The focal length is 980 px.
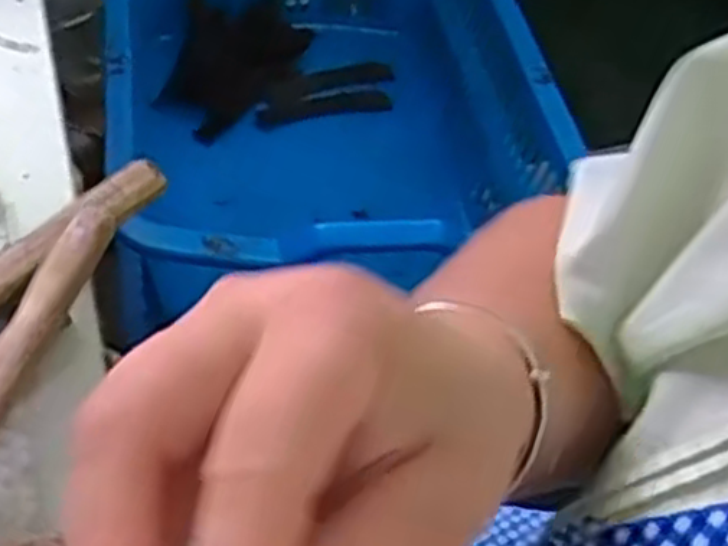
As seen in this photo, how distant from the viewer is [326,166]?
1.05 metres

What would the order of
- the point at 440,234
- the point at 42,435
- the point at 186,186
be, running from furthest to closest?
the point at 186,186 → the point at 440,234 → the point at 42,435

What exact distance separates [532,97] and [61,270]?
0.55 m

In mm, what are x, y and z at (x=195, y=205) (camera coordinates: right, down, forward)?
(-168, -67, 959)

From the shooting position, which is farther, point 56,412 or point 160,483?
point 56,412

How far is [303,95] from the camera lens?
3.662 feet

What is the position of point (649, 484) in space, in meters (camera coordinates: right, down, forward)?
(0.081, 0.060, 0.299)

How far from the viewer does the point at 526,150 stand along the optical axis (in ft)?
3.04

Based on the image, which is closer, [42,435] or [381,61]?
[42,435]

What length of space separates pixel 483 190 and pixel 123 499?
84.3 cm

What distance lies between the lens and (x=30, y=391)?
19.21 inches

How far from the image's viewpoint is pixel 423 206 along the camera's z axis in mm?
1029

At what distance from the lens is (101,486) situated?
6.72 inches

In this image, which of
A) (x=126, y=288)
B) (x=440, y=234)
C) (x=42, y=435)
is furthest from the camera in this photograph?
(x=126, y=288)

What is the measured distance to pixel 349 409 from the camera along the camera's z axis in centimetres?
18.4

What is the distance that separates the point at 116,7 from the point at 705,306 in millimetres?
708

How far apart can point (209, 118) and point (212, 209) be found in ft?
0.47

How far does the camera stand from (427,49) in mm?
1126

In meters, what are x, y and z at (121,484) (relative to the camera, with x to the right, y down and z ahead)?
(-0.043, 0.037, 0.172)

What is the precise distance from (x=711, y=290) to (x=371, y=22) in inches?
36.13

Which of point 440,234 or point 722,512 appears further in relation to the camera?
point 440,234

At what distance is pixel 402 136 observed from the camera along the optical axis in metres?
1.09

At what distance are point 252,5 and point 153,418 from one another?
40.37 inches
